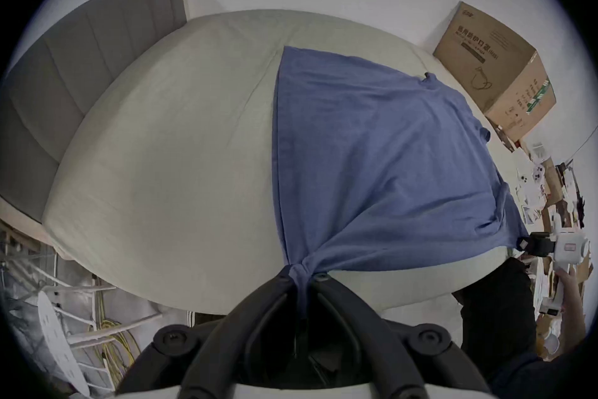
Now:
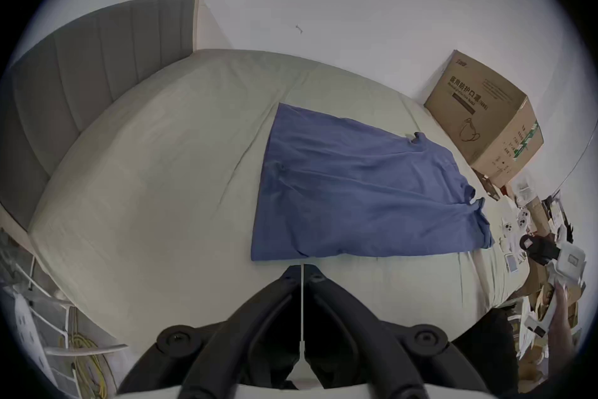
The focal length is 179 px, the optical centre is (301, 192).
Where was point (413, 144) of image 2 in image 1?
[423, 83]
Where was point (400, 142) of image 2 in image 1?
[410, 80]
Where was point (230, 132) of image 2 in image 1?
[237, 75]
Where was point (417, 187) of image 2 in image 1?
[432, 120]
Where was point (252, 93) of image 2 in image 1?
[255, 43]
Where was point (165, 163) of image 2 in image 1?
[175, 111]
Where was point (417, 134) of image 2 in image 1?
[427, 75]
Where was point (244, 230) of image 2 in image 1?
[261, 155]
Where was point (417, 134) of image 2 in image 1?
[427, 74]
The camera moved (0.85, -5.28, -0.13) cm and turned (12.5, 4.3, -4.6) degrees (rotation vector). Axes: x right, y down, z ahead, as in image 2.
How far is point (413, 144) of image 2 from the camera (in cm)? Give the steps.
In image 1: (423, 83)
Lens distortion: too large to triangulate
Depth ≈ 46.3 cm
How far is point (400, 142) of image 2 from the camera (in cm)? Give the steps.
In image 1: (410, 80)
Lens distortion: too large to triangulate
Depth ≈ 44.8 cm
